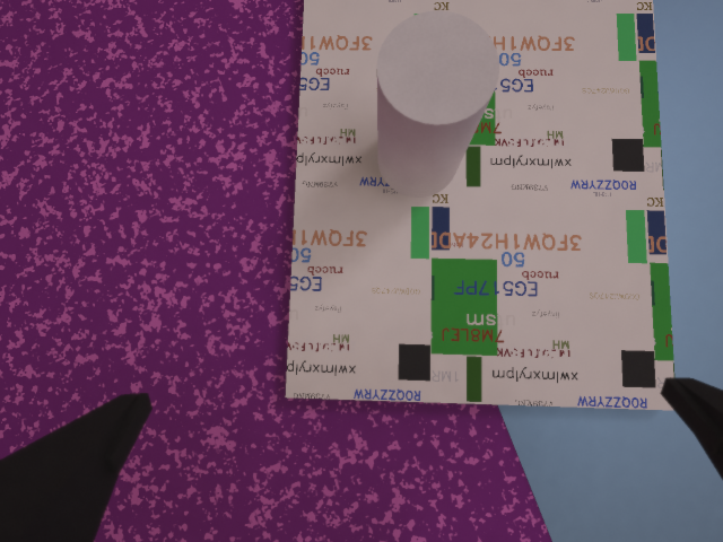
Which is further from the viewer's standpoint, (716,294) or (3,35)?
(3,35)

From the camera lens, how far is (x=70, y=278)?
0.715 ft

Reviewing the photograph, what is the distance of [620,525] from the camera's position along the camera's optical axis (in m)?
0.195

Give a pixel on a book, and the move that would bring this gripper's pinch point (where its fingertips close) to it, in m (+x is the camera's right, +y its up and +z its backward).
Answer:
(507, 232), offset (0.052, 0.041, -0.102)

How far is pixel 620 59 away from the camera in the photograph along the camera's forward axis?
210 millimetres

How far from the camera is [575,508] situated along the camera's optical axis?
19.6 centimetres

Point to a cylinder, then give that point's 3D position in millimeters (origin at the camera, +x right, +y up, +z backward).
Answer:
(430,98), at (20, 49, -135)

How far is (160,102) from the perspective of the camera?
0.748 ft

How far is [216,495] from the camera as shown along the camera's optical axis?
0.203 m

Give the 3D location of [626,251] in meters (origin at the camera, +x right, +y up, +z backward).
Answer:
(0.110, 0.008, -0.199)

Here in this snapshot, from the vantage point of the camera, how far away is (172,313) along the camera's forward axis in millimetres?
214

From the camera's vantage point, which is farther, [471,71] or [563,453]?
[563,453]

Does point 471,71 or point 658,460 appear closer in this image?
point 471,71

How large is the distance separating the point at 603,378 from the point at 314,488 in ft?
0.415

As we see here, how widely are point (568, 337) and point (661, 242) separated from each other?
5.6 centimetres

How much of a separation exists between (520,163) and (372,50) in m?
0.083

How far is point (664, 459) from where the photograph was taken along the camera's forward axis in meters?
0.198

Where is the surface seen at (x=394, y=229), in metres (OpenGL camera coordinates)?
(0.014, 0.017, -0.204)
